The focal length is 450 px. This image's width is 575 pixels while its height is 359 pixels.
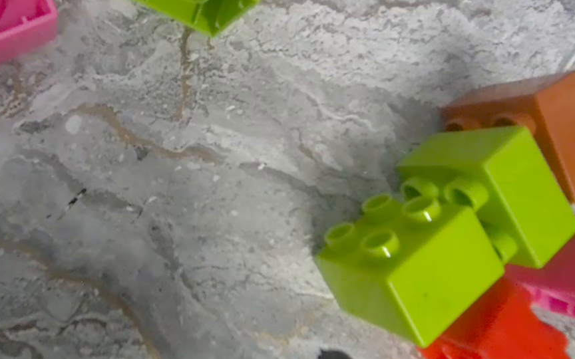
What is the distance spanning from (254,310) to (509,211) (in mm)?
73

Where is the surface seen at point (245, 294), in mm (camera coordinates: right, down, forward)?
(-14, 32, 141)

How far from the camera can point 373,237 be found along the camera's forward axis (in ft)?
0.448

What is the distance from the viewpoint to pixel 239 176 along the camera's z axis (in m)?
0.140

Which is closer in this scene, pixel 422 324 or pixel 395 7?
pixel 422 324

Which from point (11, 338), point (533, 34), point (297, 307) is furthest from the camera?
point (533, 34)

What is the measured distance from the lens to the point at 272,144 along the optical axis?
0.146 m

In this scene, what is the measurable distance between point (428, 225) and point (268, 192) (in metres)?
0.042

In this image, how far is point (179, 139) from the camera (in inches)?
5.13

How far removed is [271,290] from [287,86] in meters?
0.060

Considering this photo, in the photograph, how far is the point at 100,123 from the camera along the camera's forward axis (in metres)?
0.118

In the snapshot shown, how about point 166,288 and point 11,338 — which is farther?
point 166,288

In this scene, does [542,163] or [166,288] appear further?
[542,163]

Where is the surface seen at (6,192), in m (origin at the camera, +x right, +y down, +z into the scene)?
(-0.074, 0.004, 0.105)

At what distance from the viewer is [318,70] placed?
15.5cm

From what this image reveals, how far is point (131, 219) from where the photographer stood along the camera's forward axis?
0.123 meters

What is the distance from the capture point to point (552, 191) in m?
0.153

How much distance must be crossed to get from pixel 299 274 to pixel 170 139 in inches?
2.22

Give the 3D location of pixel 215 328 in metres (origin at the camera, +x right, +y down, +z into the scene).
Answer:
(-0.022, 0.041, 0.136)

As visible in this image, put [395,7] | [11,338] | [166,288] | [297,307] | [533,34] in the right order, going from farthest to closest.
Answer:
[533,34] → [395,7] → [297,307] → [166,288] → [11,338]

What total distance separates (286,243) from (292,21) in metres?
0.067

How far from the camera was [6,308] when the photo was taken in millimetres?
106

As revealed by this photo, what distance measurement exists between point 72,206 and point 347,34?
105mm
